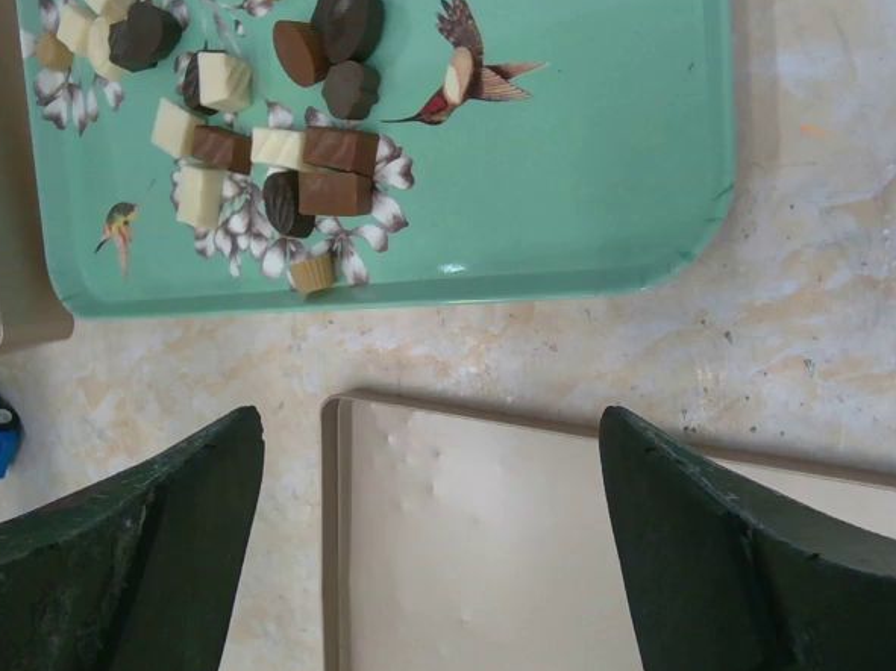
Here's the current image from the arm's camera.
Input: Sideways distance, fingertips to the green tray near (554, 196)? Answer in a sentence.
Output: The arm's lateral step to align the jaws with the green tray near (554, 196) is 4.9 cm to the right.
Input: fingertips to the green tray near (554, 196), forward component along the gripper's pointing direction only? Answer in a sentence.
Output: The forward offset of the green tray near (554, 196) from the gripper's fingertips along the gripper's pointing direction is 14.3 cm.
